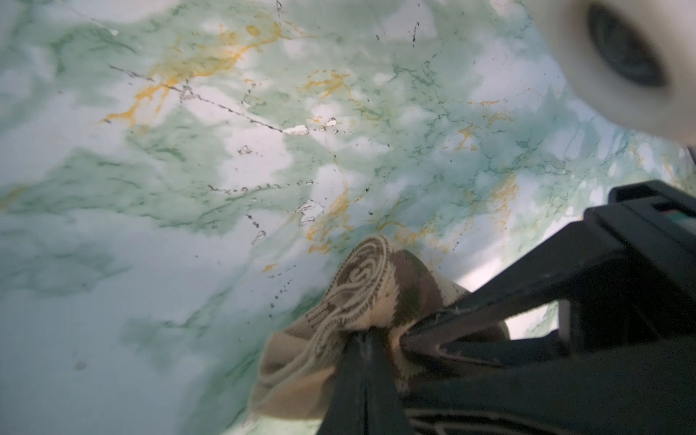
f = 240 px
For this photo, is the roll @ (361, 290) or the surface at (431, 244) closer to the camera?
roll @ (361, 290)

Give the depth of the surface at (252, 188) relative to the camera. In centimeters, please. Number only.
10.5

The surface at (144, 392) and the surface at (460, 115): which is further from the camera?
surface at (460, 115)

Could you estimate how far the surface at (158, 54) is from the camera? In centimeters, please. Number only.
9.3

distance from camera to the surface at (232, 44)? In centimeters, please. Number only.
10.3

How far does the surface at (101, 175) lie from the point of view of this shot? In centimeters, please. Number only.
8.6

